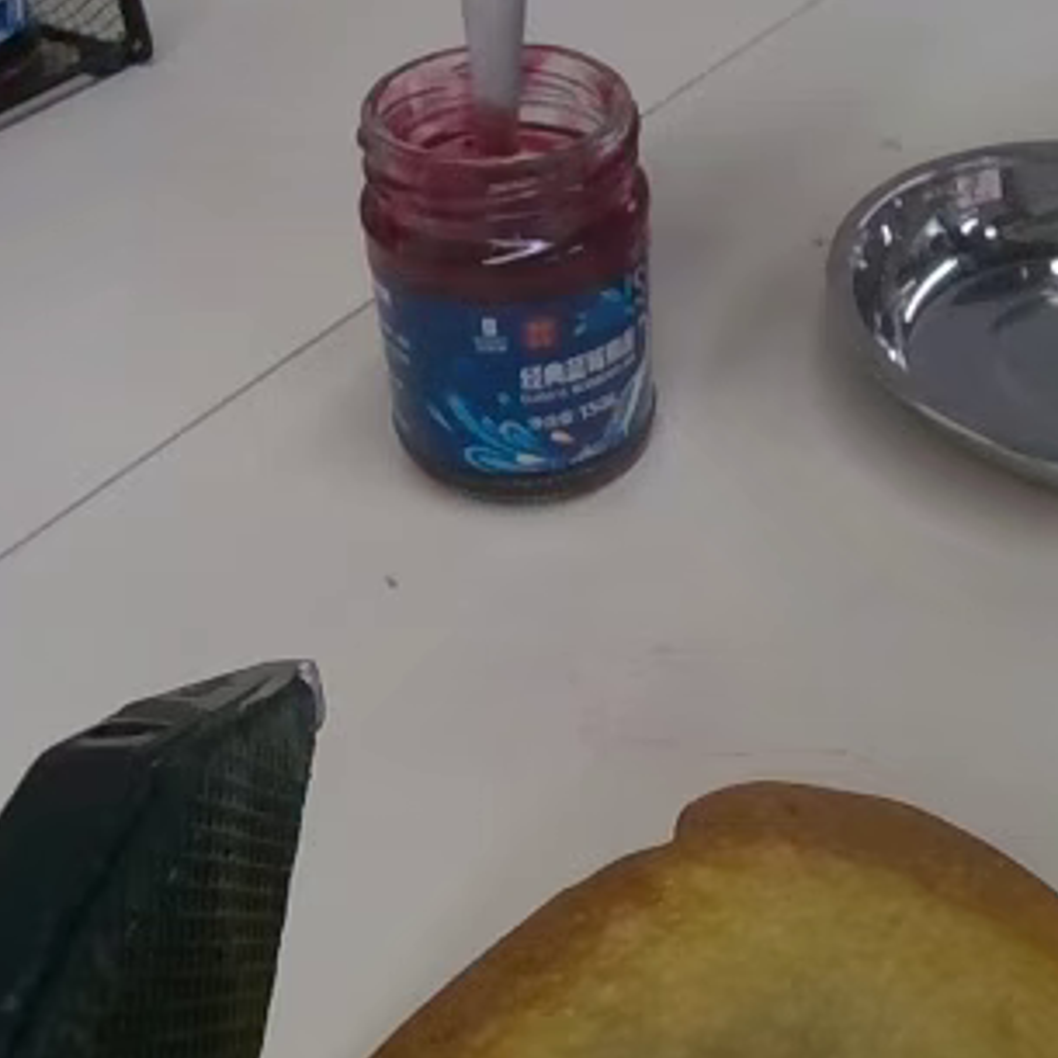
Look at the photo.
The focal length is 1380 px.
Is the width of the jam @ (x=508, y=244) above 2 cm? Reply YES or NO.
YES

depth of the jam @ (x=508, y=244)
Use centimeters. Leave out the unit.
25.2

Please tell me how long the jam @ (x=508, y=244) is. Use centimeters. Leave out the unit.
7.3

